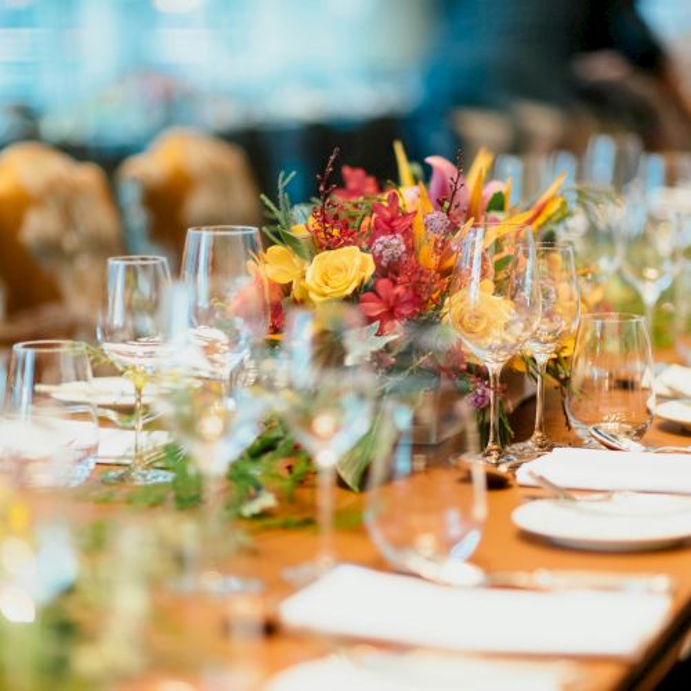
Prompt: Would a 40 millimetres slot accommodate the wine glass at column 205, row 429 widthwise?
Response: nope

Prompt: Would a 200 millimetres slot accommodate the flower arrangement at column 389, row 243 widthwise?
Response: nope

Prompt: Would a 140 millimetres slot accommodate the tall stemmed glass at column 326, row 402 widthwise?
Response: yep

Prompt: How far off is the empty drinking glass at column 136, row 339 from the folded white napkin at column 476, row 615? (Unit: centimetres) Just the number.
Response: 54.5

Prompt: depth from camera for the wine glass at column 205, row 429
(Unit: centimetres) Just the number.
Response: 162.2

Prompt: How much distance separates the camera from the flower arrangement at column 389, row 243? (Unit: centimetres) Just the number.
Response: 195.5

